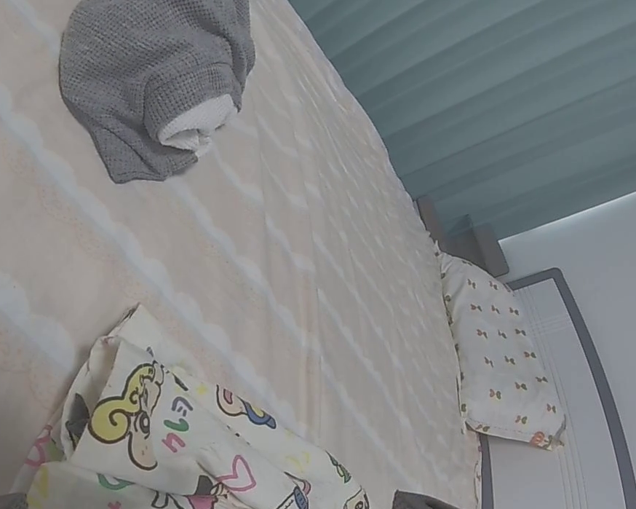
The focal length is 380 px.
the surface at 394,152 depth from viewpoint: 65.4 inches.
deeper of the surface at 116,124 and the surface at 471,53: The surface at 471,53.
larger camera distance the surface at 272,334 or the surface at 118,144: The surface at 272,334.
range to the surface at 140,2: 7.7 inches.
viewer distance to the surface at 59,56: 8.0 inches.
